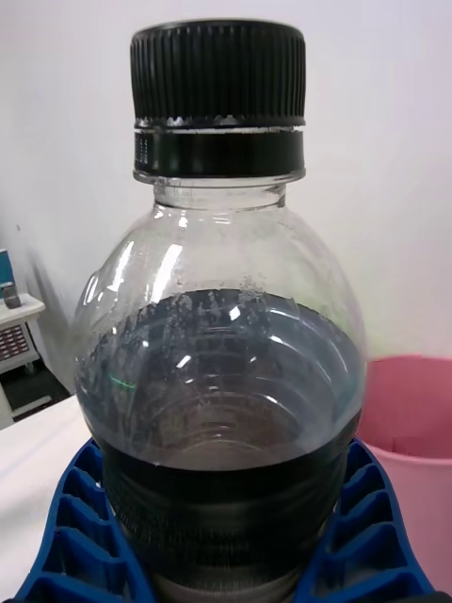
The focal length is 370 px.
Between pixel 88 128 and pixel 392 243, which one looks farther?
pixel 88 128

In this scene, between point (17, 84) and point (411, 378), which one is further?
point (17, 84)

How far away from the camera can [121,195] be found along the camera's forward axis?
0.923 m

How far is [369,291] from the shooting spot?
0.468m

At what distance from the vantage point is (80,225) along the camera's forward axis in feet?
4.099

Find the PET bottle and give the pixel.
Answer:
(221, 377)

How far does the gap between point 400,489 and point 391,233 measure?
10.62 inches

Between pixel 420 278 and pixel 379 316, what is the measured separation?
7.5 cm

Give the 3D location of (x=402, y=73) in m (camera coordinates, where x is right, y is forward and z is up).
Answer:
(0.176, 0.357, 0.226)

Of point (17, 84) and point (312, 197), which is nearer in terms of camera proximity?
point (312, 197)

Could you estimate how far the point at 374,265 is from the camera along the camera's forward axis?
451mm

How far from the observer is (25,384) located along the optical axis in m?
2.927

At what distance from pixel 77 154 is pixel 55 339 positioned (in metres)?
1.605

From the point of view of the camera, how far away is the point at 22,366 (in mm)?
3218

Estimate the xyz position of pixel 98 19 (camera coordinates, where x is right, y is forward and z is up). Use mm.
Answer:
(-252, 745, 581)

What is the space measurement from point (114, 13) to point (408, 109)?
2.056 feet

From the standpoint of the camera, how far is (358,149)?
1.368 feet

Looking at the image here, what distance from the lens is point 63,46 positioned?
35.67 inches
